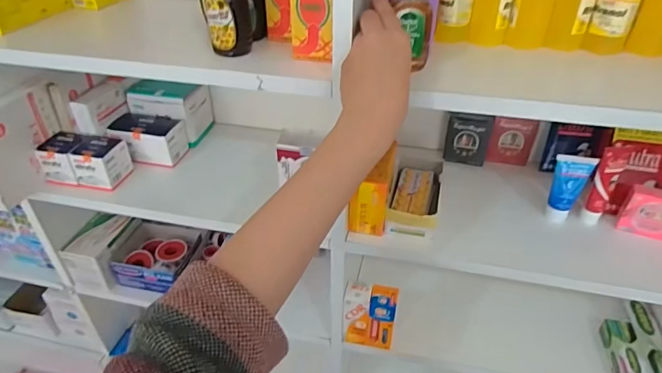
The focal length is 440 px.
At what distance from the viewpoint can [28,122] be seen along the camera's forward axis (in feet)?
2.045

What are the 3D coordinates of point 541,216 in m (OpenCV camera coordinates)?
(0.288, 0.041, 0.603)

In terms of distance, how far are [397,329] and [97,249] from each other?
0.546 metres

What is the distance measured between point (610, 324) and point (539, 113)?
442 mm

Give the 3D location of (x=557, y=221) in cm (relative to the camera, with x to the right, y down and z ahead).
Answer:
(31.0, 4.8, 60.0)

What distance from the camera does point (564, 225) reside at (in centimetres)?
59.9

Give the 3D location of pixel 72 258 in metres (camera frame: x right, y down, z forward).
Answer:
(-0.440, 0.122, 0.747)

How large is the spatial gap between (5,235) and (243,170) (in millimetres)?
443

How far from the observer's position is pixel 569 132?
0.660 metres

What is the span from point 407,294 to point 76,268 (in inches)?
22.88

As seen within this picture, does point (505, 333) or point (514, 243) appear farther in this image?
point (505, 333)

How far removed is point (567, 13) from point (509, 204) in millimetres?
244

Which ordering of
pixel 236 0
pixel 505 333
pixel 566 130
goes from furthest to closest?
pixel 505 333 > pixel 566 130 > pixel 236 0

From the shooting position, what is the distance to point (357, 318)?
0.660 meters

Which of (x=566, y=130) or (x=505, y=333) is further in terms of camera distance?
(x=505, y=333)

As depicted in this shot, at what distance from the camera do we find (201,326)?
0.302 metres

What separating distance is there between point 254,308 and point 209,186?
1.488 ft

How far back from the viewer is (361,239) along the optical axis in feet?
1.898

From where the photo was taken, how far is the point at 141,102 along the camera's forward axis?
712 millimetres

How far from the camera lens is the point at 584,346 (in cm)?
70.7

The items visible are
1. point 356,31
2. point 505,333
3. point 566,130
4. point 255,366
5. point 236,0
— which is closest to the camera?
point 255,366

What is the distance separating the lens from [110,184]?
0.644m

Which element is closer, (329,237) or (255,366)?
(255,366)
